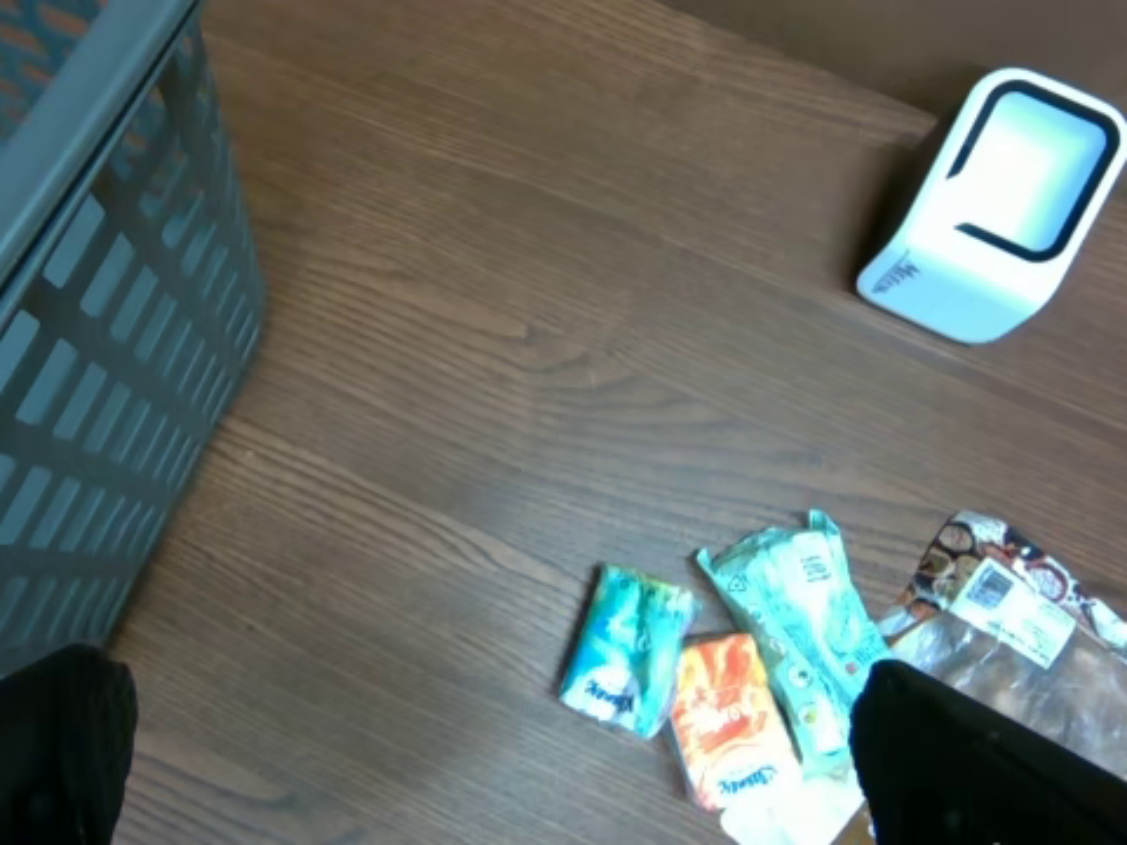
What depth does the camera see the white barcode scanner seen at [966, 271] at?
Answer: Roughly 41.1 cm from the viewpoint.
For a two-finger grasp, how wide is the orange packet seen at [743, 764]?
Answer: Just about 5.2 cm.
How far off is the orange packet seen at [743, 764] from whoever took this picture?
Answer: Roughly 37.2 cm from the viewpoint.
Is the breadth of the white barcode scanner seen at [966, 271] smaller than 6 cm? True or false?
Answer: False.
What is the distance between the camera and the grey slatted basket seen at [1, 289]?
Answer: 16.2 cm or so.
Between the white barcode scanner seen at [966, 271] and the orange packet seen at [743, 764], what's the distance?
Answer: My estimate is 28.7 cm.
